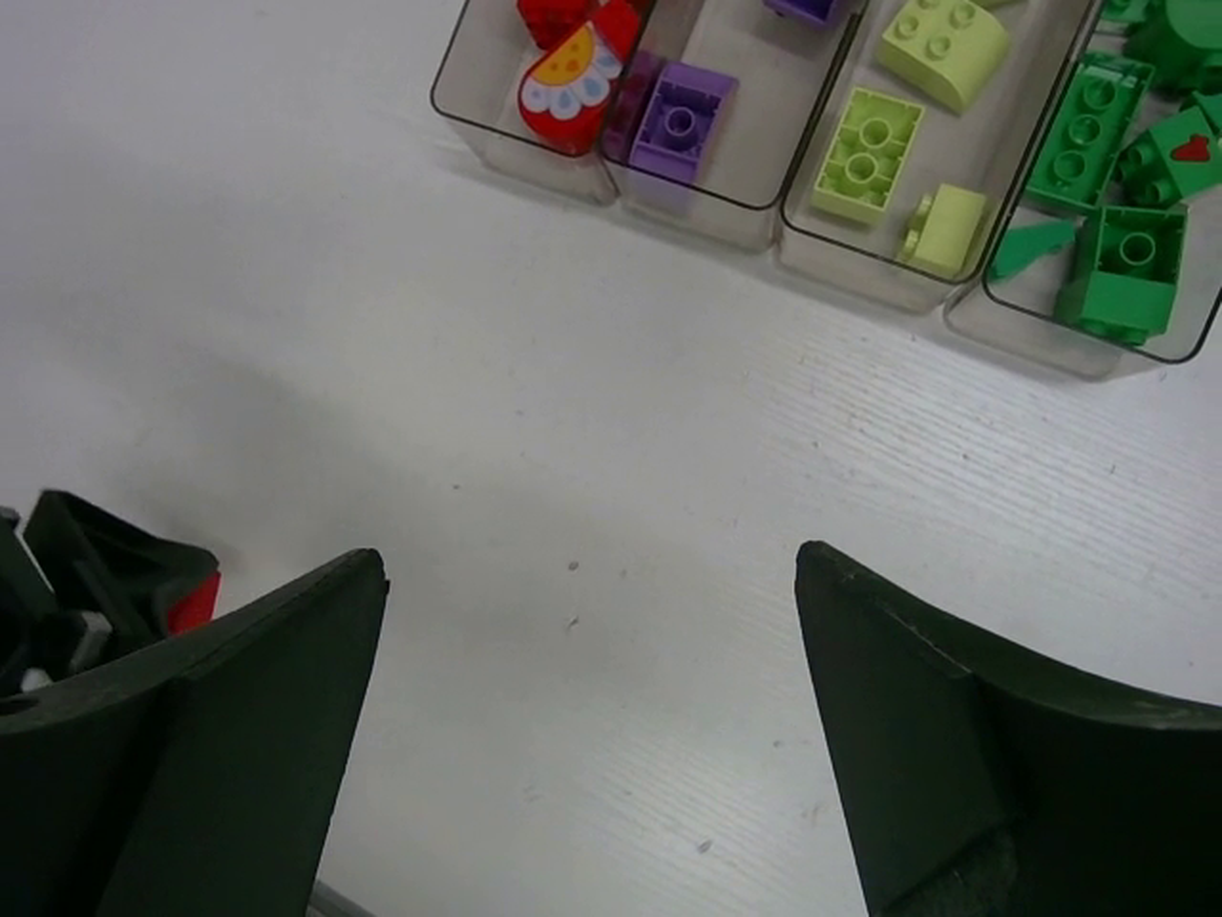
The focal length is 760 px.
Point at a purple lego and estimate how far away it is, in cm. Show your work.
Location: (690, 100)
Edges: (648, 109), (713, 133)
Size in pixels = √((713 − 648)² + (133 − 109)²) = 69 px
True size ≈ 3.1 cm
Distance from the camera = focal length × true size ÷ size in pixels = 760 × 3.1 ÷ 69 = 34.1 cm
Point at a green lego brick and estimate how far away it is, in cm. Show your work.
Location: (875, 132)
Edges: (843, 214), (891, 95)
Size in pixels = √((891 − 843)² + (214 − 95)²) = 128 px
True size ≈ 5.2 cm
Distance from the camera = focal length × true size ÷ size in pixels = 760 × 5.2 ÷ 128 = 30.9 cm
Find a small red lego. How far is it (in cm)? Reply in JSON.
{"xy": [566, 90], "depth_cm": 33.4}
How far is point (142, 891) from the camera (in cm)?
7.4
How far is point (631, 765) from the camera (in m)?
0.36
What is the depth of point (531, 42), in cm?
37.3
